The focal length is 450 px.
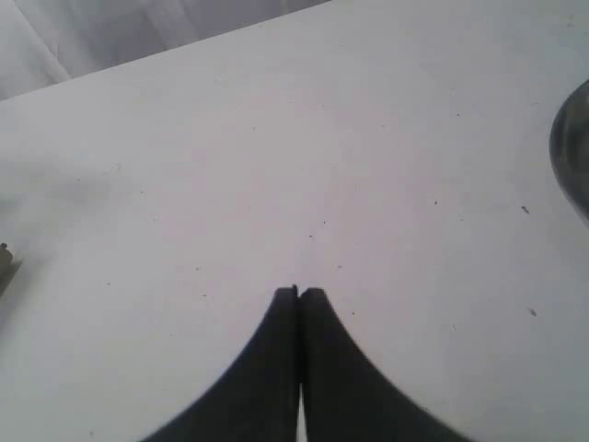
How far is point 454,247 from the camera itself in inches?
11.35

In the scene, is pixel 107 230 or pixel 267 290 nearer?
pixel 267 290

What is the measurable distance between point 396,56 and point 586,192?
28.8cm

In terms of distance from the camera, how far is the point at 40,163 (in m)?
0.56

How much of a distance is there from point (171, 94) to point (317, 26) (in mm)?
229

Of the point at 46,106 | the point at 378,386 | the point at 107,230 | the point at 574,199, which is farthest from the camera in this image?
the point at 46,106

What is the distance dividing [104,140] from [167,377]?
0.37 metres

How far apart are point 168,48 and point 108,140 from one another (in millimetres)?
282

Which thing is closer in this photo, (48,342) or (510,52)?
(48,342)

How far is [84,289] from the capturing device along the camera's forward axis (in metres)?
0.36

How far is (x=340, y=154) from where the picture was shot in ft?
1.31

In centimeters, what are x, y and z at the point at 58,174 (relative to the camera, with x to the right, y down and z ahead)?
(-26.9, -3.0, 52.4)

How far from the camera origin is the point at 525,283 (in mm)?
256

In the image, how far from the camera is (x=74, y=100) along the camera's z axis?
2.299 ft

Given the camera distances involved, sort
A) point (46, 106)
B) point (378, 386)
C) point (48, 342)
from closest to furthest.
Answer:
1. point (378, 386)
2. point (48, 342)
3. point (46, 106)

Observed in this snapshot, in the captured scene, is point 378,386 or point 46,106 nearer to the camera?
point 378,386

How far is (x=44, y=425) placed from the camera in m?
0.28

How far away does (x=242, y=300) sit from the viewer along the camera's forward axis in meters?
0.31

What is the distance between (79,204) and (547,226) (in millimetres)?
412

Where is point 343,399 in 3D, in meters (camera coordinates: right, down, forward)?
(0.008, 0.030, 0.069)

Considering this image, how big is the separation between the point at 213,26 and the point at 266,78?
0.24 m

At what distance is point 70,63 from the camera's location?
788 millimetres

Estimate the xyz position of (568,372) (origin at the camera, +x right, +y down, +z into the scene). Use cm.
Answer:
(13.0, 8.1, 21.5)
